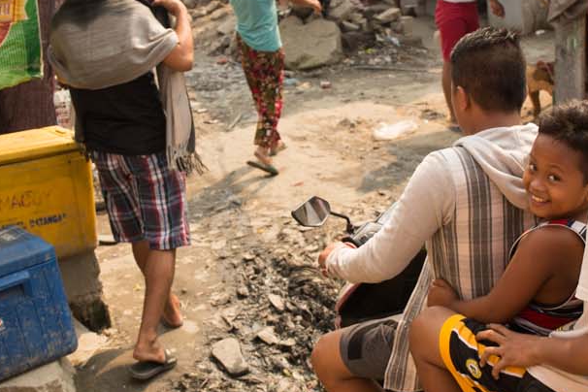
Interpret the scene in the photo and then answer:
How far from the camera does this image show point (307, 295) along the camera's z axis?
5043mm

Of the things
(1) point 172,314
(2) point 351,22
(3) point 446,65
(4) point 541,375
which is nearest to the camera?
(4) point 541,375

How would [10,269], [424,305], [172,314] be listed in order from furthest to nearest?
[172,314]
[10,269]
[424,305]

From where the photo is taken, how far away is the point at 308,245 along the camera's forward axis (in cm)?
568

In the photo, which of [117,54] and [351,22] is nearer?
[117,54]

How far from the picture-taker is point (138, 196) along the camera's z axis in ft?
14.7

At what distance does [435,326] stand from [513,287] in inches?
10.7

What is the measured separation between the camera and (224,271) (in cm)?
560

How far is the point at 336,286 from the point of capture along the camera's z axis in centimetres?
501

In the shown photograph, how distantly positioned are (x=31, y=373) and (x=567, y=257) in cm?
259

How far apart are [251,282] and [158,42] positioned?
5.85 ft

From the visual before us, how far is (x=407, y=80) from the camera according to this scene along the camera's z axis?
431 inches

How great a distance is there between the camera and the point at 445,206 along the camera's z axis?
102 inches

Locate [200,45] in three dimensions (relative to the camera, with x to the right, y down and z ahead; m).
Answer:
(-1.59, -2.57, 14.76)

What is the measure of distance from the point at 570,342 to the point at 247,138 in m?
6.92

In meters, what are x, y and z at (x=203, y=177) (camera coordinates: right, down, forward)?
(-0.80, -0.17, 7.73)

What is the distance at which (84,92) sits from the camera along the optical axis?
4.30m

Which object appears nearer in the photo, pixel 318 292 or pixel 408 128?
pixel 318 292

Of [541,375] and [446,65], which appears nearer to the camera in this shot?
[541,375]

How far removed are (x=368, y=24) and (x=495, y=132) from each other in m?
10.6

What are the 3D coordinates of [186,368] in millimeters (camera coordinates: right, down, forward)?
(-539, 868, 4422)

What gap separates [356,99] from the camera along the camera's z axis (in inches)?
404

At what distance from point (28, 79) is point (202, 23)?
39.1ft
